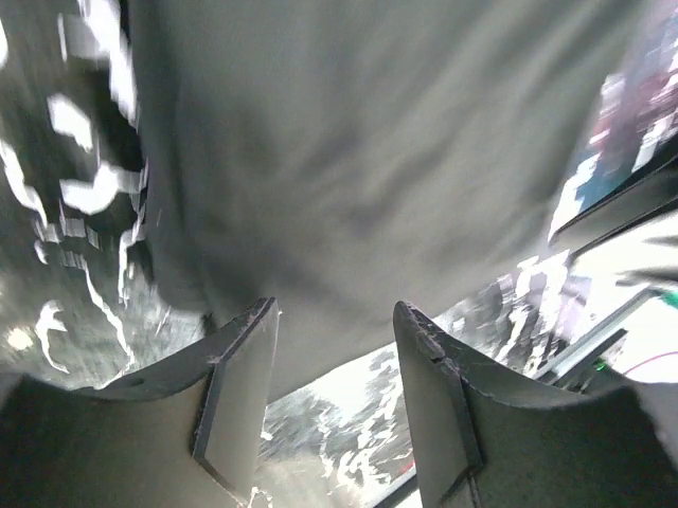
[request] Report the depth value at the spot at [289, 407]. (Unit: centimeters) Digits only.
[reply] 22.7
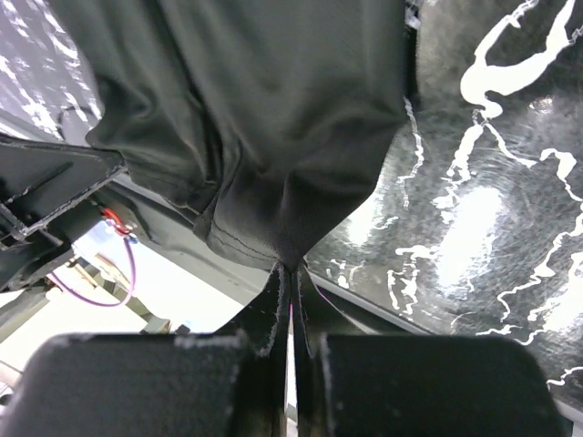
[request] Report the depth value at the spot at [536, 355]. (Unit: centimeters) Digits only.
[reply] 20.2
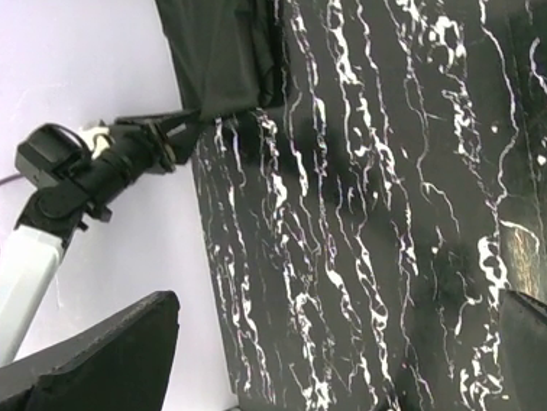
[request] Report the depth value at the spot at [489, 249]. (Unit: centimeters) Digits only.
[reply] 45.7
